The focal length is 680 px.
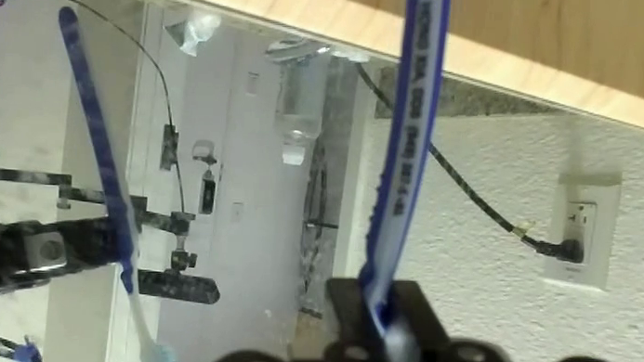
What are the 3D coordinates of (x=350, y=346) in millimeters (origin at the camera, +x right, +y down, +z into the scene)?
(5, 32, 129)

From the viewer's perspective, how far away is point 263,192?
106.02 inches

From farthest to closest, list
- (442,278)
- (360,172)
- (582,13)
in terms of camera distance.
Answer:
(360,172) > (442,278) > (582,13)

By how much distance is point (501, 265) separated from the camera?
2.555 feet

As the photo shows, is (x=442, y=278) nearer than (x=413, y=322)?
No

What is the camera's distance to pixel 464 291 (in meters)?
0.811

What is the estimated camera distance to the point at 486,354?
0.129m

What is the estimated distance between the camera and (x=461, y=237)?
2.710ft

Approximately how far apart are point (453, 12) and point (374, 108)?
0.678 meters

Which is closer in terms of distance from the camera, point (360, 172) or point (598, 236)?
point (598, 236)

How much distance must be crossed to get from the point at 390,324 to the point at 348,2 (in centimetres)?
12.8

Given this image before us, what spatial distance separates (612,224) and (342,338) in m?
0.620

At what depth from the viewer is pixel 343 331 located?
0.139 metres

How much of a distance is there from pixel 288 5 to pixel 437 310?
0.658 metres

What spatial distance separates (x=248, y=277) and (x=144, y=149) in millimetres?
1028

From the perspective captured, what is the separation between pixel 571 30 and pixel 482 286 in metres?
0.517

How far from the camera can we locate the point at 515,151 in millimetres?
786

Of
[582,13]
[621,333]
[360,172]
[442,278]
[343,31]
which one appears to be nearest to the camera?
[343,31]

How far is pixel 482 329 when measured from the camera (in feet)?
2.580

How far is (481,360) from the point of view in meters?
0.127

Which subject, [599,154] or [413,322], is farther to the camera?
[599,154]

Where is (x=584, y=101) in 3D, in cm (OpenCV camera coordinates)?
(12.4, -3.7, 34.3)

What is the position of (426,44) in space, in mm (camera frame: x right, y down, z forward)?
(19, -25, 133)
